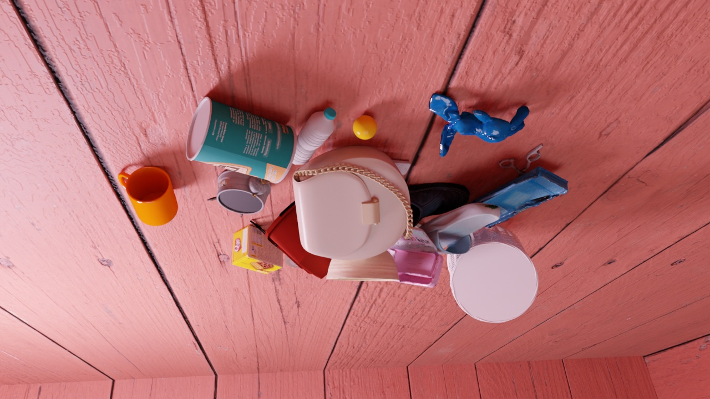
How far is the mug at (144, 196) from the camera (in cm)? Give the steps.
Edge pixels: (138, 168), (167, 222)
Actual span ≈ 11.7 cm
Span in pixels = √((167 − 138)² + (222 − 168)²) = 61 px
Focal length ≈ 510 px
Depth = focal length × actual span ÷ span in pixels = 510 × 11.7 ÷ 61 = 97.8 cm
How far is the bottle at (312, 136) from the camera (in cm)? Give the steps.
Edge pixels: (335, 111), (292, 163)
Actual span ≈ 11.3 cm
Span in pixels = √((335 − 292)² + (163 − 111)²) = 67 px
Depth = focal length × actual span ÷ span in pixels = 510 × 11.3 ÷ 67 = 86.0 cm
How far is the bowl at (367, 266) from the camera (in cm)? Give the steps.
Edge pixels: (328, 267), (396, 267)
Actual span ≈ 14.1 cm
Span in pixels = 396 − 328 = 68 px
Depth = focal length × actual span ÷ span in pixels = 510 × 14.1 ÷ 68 = 105.8 cm
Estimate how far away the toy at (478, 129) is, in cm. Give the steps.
Edge pixels: (441, 131), (529, 110)
Actual span ≈ 15.0 cm
Span in pixels = √((529 − 441)² + (131 − 110)²) = 90 px
Depth = focal length × actual span ÷ span in pixels = 510 × 15.0 ÷ 90 = 85.0 cm
